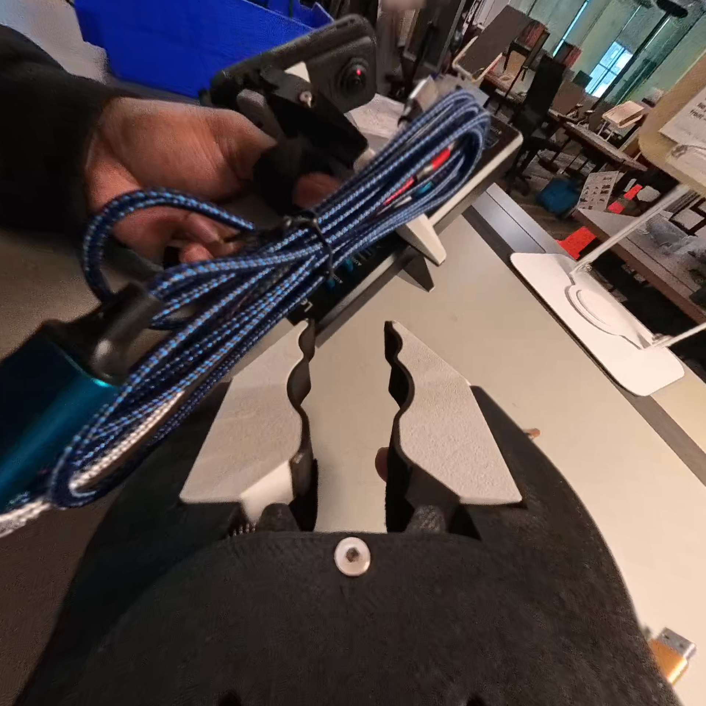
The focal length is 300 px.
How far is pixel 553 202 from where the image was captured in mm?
3586

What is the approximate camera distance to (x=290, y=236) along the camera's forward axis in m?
0.111

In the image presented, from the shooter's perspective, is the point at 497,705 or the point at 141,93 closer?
the point at 497,705

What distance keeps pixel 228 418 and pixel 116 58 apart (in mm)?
473

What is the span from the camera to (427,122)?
93 mm

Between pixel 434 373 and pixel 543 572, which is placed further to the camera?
pixel 434 373

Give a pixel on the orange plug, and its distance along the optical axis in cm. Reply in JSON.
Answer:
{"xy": [672, 657], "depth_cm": 15.7}

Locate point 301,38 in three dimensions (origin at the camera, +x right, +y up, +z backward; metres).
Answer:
(-0.032, 0.199, -0.187)

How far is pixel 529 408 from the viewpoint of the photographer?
252mm

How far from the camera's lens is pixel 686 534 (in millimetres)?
227

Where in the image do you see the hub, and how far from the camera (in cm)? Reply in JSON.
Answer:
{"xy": [496, 153], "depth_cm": 15.4}

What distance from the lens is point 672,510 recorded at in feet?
0.779

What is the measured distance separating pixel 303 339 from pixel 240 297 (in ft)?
0.097

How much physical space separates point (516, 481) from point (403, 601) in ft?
0.125

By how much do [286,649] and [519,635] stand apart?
0.109ft

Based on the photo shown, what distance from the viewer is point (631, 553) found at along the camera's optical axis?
20.2 cm

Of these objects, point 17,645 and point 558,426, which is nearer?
point 17,645

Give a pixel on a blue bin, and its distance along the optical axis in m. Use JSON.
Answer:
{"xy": [191, 38], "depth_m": 0.324}

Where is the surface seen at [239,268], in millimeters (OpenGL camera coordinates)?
(-37, 27, -97)

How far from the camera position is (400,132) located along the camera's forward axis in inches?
3.93
